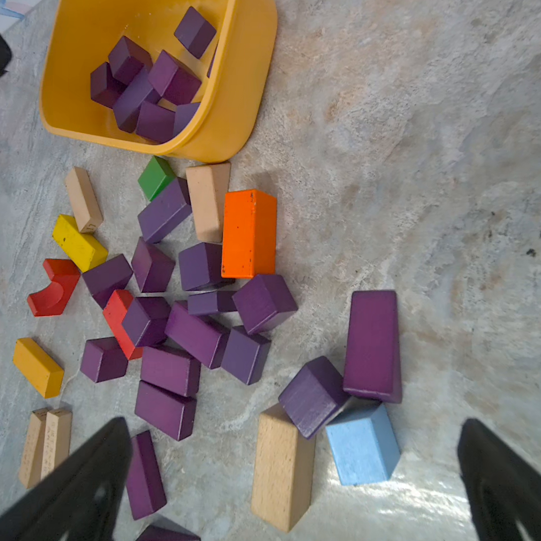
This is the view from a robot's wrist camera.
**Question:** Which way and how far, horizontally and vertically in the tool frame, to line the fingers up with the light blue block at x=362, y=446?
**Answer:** Right: 3.5 cm / down: 10.2 cm.

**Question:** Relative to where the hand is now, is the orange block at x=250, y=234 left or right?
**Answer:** Left.

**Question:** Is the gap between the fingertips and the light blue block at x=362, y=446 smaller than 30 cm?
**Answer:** Yep.

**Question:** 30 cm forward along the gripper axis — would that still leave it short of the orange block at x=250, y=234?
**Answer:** Nope.

